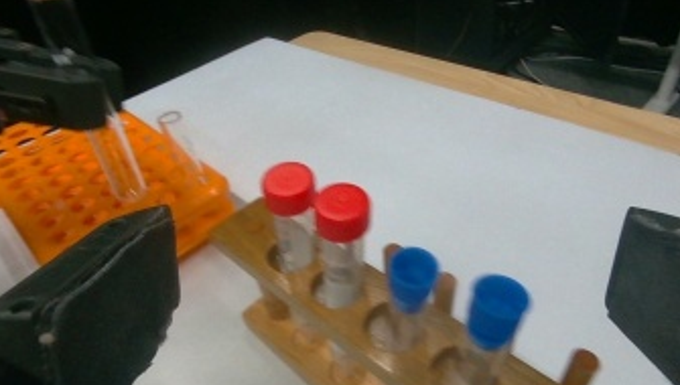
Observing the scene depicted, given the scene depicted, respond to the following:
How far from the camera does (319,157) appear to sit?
1.348 ft

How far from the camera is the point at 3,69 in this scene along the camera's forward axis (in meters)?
0.177

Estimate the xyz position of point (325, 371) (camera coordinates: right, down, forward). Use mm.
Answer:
(-7, 94, 230)

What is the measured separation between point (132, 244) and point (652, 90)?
6.636 ft

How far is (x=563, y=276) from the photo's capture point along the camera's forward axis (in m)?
0.278

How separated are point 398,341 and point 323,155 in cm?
27.2

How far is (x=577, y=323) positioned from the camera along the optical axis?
252 millimetres

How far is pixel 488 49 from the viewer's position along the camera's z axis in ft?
5.315

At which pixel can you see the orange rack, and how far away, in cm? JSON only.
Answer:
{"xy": [47, 185], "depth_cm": 33.4}

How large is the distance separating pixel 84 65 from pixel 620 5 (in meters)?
1.706

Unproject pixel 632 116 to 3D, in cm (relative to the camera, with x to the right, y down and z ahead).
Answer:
(29.7, -7.7, 44.2)

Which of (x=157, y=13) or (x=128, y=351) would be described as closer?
(x=128, y=351)

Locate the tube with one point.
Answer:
(114,155)

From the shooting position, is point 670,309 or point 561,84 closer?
point 670,309

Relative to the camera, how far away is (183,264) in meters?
0.323

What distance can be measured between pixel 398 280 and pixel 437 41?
63.50 inches

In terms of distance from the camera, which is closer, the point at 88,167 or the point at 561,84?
the point at 88,167

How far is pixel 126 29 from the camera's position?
1046 millimetres

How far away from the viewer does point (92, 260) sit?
0.065 metres
